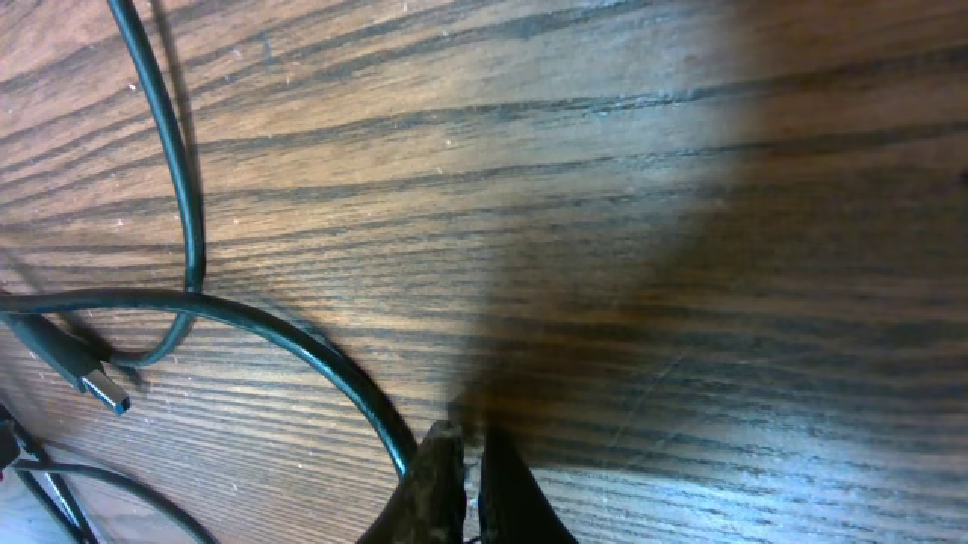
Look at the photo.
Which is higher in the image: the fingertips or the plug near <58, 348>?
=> the plug near <58, 348>
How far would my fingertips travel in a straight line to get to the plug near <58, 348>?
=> 13.5 cm
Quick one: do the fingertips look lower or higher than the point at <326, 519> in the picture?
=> higher
